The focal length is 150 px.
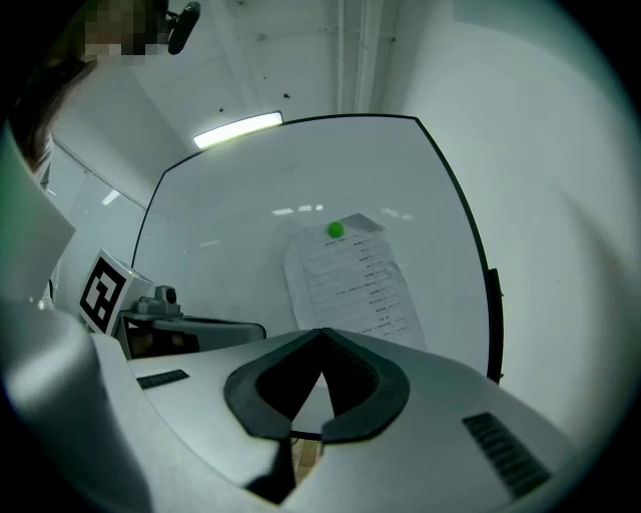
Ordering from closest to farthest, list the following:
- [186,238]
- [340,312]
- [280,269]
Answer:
[340,312], [280,269], [186,238]

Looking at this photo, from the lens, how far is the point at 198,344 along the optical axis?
9.5 cm

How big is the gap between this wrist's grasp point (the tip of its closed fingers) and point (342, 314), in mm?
162

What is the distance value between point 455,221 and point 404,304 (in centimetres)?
23.2

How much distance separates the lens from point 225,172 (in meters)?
0.407

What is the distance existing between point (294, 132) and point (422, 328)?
24.98 inches

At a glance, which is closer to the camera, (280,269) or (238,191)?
(280,269)

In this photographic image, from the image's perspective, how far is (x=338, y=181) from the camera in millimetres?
340

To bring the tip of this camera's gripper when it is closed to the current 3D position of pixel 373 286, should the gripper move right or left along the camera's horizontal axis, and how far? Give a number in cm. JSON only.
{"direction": "right", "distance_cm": 9.9}

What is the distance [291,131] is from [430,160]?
0.445 m

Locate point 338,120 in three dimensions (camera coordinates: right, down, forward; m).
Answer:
(0.054, -0.466, 0.419)

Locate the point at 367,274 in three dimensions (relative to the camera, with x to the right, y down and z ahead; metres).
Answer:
(0.083, 0.034, 0.272)

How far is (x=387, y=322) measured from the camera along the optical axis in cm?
23.9

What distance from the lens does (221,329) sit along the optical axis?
0.359ft

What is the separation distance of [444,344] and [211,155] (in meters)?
0.908

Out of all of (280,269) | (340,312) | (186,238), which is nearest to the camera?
(340,312)

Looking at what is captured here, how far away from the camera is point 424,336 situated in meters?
0.223

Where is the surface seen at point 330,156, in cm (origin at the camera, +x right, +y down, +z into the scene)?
(2.1, -26.8, 36.8)

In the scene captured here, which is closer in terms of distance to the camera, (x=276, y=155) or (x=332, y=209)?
(x=332, y=209)

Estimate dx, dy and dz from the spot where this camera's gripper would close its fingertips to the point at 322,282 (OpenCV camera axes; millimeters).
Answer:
(6, -4, 172)

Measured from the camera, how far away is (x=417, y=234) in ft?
0.926

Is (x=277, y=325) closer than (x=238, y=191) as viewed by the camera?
Yes

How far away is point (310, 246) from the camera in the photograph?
0.987 feet

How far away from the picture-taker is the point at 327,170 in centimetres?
35.4

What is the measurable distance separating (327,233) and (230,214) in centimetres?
26.0

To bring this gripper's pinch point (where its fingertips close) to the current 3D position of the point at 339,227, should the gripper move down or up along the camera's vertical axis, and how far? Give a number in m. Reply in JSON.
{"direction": "up", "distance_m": 0.108}
